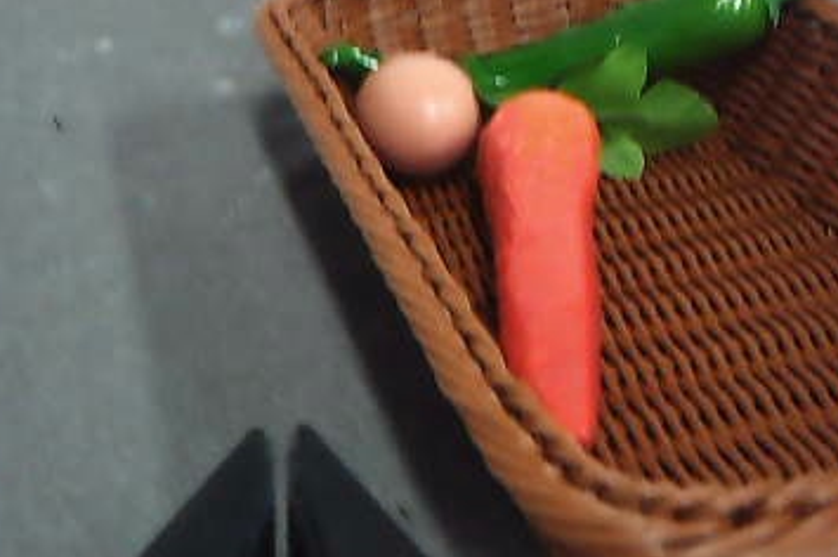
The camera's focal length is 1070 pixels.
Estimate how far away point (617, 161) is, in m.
0.379
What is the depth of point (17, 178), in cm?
43.6
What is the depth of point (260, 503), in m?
0.102
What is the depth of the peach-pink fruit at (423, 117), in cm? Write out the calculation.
True size ≈ 4.4 cm
Opposite edges: (376, 70), (463, 156)
Size in the image = √((463 − 376)² + (156 − 70)²) = 122 px
Depth = focal length × true size / size in the image = 1070 × 4.4 / 122 = 38.6 cm
